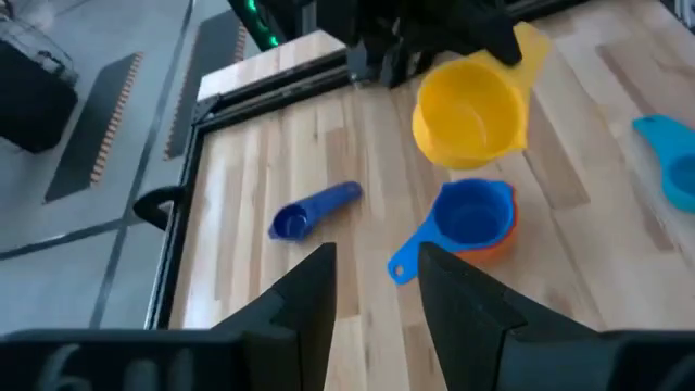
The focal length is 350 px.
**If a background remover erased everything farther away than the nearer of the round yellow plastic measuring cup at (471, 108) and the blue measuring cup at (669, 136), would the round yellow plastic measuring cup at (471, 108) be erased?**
No.

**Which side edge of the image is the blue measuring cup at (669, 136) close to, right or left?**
Right.

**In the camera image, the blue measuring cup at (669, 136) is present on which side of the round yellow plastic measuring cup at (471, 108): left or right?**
Right.

